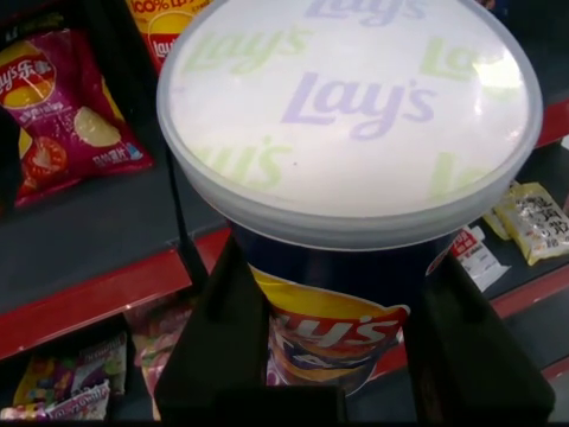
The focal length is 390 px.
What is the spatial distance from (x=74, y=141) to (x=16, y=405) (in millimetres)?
583

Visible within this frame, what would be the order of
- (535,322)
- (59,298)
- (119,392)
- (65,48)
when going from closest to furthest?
1. (59,298)
2. (65,48)
3. (119,392)
4. (535,322)

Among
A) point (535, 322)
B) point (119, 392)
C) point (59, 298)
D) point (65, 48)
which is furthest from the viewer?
point (535, 322)

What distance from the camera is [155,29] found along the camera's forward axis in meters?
0.448

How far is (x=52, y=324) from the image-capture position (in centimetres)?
36.3

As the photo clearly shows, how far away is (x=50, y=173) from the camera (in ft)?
1.520

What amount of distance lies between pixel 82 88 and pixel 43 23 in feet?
0.275

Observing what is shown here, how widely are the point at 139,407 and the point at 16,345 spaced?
1.288 ft

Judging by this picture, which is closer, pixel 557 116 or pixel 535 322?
pixel 557 116

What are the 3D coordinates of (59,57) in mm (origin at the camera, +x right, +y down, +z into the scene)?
(-261, -181, 460)

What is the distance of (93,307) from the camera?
36.5 centimetres

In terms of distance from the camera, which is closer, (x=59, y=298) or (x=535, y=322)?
(x=59, y=298)

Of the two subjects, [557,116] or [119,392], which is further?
[119,392]

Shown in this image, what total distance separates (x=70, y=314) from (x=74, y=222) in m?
0.115

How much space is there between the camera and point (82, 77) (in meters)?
0.480

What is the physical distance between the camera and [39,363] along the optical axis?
78.0cm

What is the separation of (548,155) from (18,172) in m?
1.044

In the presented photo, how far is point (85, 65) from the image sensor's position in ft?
1.594

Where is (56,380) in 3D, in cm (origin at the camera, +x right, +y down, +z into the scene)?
(-43.9, 32.1, 75.1)

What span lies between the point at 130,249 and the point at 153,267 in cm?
3.1

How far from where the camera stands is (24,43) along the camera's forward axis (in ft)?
1.479

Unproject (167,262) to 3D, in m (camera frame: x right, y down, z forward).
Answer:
(-0.111, 0.047, 0.369)

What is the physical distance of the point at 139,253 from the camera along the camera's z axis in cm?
37.1
